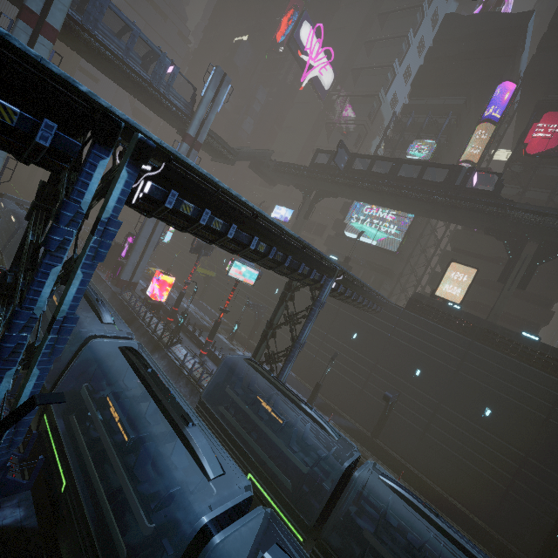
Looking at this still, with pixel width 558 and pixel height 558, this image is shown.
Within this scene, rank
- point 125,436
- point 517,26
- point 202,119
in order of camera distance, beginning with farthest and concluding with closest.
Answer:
1. point 517,26
2. point 202,119
3. point 125,436

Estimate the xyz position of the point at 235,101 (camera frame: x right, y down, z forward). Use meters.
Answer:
(-12.04, -49.48, 77.81)

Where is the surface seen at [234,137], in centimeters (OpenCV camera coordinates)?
(-1086, -3494, 6881)

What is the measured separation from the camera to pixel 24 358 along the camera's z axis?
9047 millimetres

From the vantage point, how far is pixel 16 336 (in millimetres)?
7121

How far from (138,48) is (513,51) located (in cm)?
8815

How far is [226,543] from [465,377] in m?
23.9

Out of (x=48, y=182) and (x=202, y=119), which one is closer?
(x=48, y=182)

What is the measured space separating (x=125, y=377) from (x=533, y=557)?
95.2 ft

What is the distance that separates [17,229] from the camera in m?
22.5

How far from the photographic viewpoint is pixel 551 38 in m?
34.8

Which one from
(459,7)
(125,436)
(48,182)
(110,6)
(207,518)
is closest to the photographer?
(207,518)

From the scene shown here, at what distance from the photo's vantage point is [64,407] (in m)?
11.0

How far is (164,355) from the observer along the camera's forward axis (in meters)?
22.9

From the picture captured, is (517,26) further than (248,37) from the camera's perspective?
No

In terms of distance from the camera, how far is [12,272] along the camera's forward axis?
863cm

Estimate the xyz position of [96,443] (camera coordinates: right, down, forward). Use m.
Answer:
(-6.38, 5.74, 9.74)

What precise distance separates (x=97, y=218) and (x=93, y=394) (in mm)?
6672

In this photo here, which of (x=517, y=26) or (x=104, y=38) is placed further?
(x=517, y=26)

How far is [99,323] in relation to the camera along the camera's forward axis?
14.0m

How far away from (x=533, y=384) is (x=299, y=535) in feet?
68.5

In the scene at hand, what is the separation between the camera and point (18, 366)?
30.4ft

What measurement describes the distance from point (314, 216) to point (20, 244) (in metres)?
49.2
